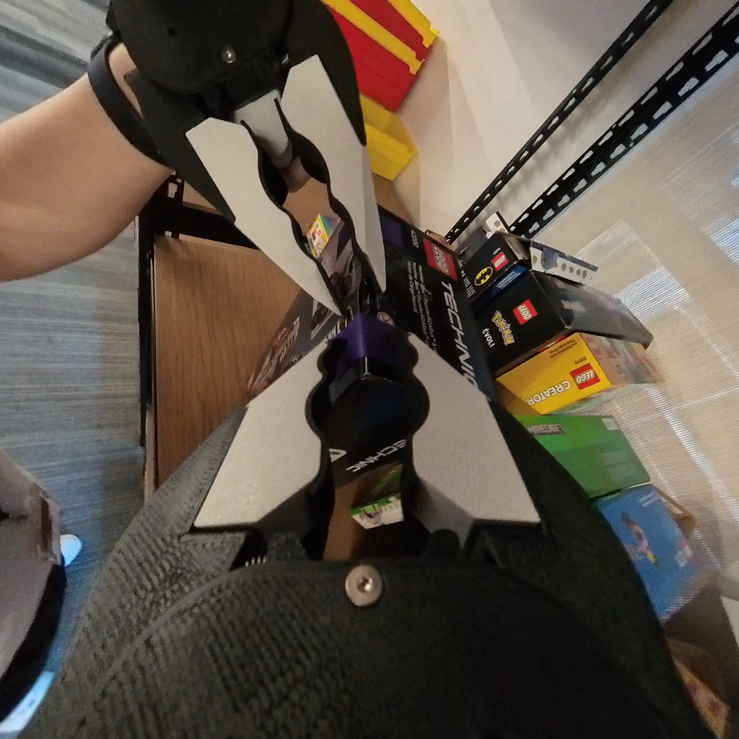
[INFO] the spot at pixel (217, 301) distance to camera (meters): 0.41
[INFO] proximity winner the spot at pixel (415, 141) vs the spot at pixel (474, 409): spot at pixel (474, 409)
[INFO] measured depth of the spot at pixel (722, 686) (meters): 0.30
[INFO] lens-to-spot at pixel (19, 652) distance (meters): 0.35
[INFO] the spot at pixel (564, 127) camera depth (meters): 0.56
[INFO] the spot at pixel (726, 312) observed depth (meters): 0.42
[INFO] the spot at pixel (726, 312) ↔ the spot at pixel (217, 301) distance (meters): 0.69
